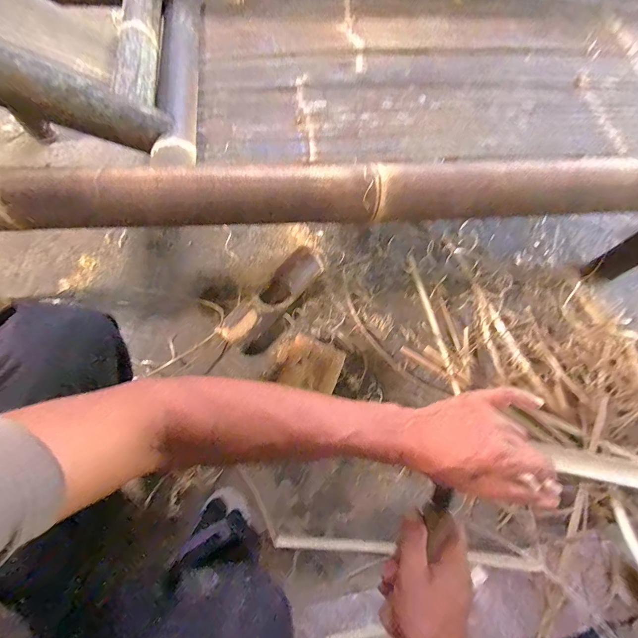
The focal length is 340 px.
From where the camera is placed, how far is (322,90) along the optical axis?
0.53 metres

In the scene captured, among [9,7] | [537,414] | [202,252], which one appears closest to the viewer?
[9,7]

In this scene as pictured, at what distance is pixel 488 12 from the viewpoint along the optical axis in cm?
62.7

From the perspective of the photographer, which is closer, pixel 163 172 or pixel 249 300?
pixel 163 172

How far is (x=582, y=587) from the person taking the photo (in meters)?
0.57

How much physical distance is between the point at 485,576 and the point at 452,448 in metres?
0.46

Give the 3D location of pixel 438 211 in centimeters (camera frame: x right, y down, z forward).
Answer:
(17.4, -15.7, 49.1)

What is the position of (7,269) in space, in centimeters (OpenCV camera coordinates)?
(-72.6, -11.6, 78.4)

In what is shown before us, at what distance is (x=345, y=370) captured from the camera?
28.28 inches

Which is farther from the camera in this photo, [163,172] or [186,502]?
[186,502]

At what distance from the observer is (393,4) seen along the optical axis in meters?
0.61

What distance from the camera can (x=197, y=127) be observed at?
0.49 m

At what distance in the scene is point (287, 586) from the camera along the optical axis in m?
0.58

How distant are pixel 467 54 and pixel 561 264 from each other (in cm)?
54.2

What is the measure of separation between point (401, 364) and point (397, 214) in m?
0.37

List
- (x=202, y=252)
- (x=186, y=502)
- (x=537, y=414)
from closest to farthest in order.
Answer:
(x=186, y=502)
(x=537, y=414)
(x=202, y=252)

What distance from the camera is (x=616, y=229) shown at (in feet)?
3.02

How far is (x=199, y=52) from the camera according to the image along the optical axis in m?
0.55

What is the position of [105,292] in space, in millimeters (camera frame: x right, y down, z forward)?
(-483, -59, 760)

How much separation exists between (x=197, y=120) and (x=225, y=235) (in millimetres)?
350

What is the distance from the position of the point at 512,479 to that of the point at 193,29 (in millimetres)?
769

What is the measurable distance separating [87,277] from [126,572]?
59.0 cm

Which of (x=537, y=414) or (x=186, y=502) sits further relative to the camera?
(x=537, y=414)
